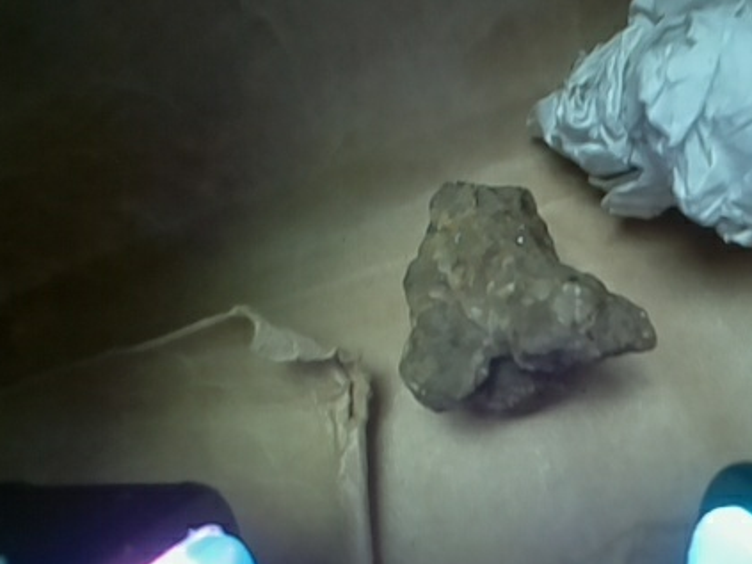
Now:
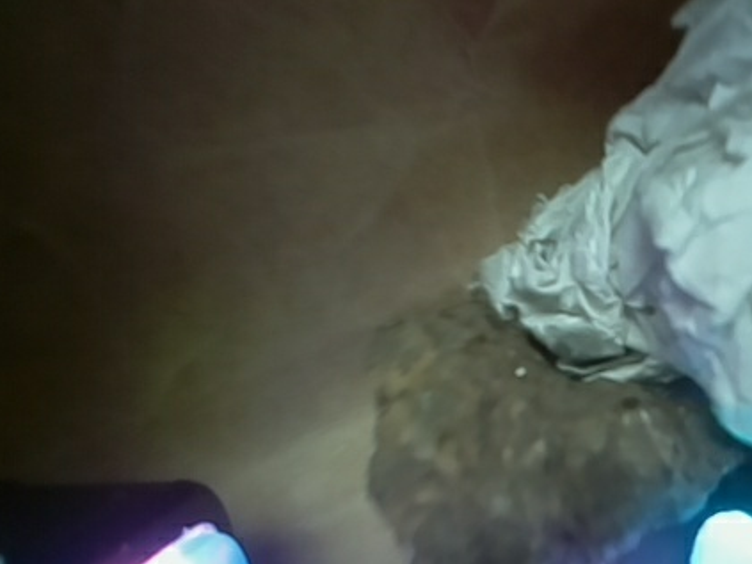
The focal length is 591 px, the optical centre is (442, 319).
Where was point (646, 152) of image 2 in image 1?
[655, 23]
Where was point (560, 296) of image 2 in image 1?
[589, 129]
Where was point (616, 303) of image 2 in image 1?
[624, 134]
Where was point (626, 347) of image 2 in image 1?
[630, 165]
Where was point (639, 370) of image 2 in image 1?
[637, 182]
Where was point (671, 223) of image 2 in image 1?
[647, 84]
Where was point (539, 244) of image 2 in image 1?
[579, 89]
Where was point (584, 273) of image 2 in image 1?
[604, 113]
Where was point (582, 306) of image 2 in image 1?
[602, 137]
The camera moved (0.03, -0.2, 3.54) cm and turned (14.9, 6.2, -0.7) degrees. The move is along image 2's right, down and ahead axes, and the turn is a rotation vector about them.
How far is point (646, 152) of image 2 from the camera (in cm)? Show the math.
In image 1: (655, 23)
Lens distortion: too large to triangulate
Depth: about 6.2 cm
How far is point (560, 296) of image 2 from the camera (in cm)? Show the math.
In image 1: (589, 129)
Lens distortion: small
With the camera's turn undone = (589, 129) rotated by (-14.9, -6.2, 0.7) degrees = (518, 292)
Shift in x = 518 - 560 = -42 px
Pixels from centre = 518 - 442 = 76 px
Depth = (focal length * move right - pixels from centre * move ahead) / shift = (591 * 0.03 - 76 * 3.54) / (-42) = (17.73 - 269.04) / (-42) = -251.31 / (-42) = 6.0 cm
